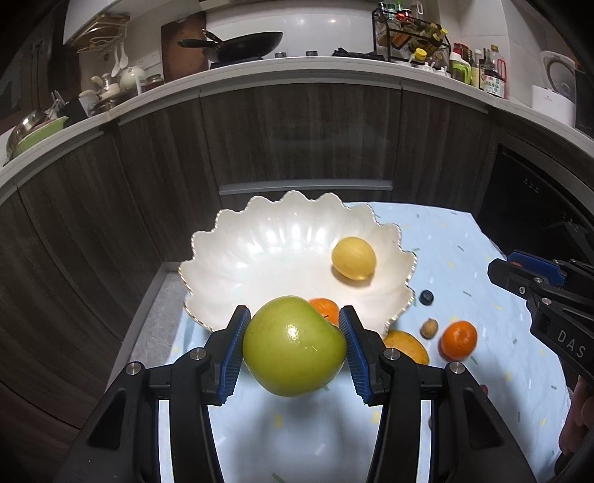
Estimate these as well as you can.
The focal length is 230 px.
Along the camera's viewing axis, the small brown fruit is 22.8 cm out.
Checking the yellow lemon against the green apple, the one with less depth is the green apple.
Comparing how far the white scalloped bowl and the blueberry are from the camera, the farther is the white scalloped bowl.
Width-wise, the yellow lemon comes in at 5.9 cm.
